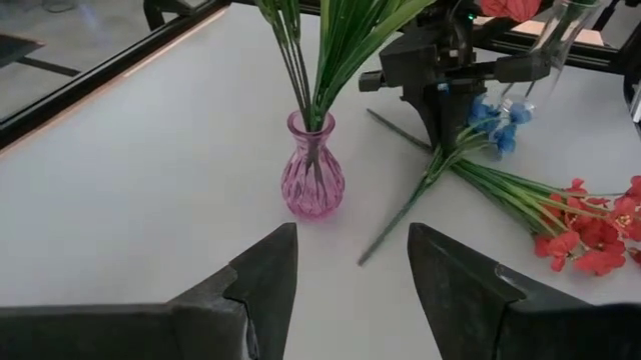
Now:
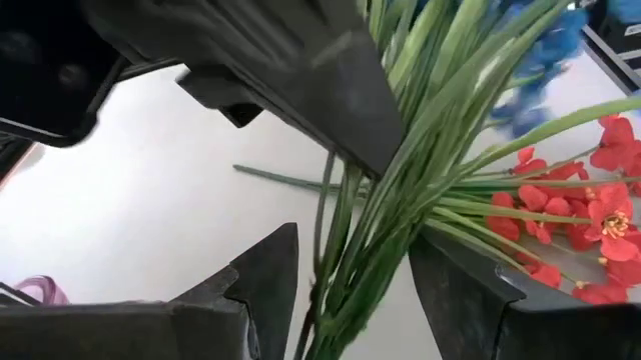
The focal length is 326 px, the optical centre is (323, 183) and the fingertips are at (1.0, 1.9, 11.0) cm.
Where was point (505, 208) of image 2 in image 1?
[556, 202]
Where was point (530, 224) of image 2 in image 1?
[567, 214]
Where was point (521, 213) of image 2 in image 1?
[564, 207]
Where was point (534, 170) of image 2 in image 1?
[578, 193]
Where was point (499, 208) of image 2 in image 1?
[552, 201]
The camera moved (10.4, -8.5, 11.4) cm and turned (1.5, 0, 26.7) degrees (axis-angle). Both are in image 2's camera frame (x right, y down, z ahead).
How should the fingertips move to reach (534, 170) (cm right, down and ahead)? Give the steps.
Same point in image 1: (578, 193)
Lens distortion: small
With the camera's turn undone = (578, 193) rotated by (-1.5, 0, -26.7) degrees = (556, 86)
Parallax in y = 86 - 170 = -84 px
Pixels from centre = 86 - 183 = -97 px
Depth = (focal length × move down - pixels from centre × move ahead) / parallax = (326 × (-8.5) - (-97) × 11.4) / (-84) = (-2771 - (-1105.8)) / (-84) = -1665.2 / (-84) = 19.8 cm
Right of the camera = (x - centre x) × depth / focal length = (534 - 323) × 19.8 / 326 = 12.8 cm
Down from the camera = (y - centre y) × depth / focal length = (170 - 183) × 19.8 / 326 = -0.8 cm
From the fingertips = (right, down, depth) - fingertips = (12.8, -0.8, 19.8) - (1.0, 1.9, 11.0) = (11.8, -2.7, 8.8) cm
Between the fingers? no
